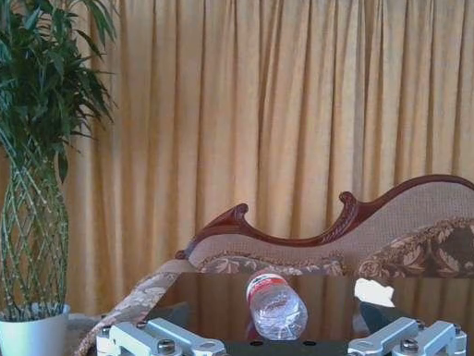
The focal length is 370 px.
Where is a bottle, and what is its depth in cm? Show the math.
Pixel: (277, 308)
Edges: (250, 313), (302, 299)
Apparent size = sqrt((302 - 250)^2 + (313 - 299)^2) = 54 px
Real size: about 6.5 cm
Depth = focal length * real size / apparent size = 370 * 6.5 / 54 = 44.5 cm
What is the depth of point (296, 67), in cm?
238.0
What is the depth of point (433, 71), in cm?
246.1
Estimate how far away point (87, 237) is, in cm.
243.5
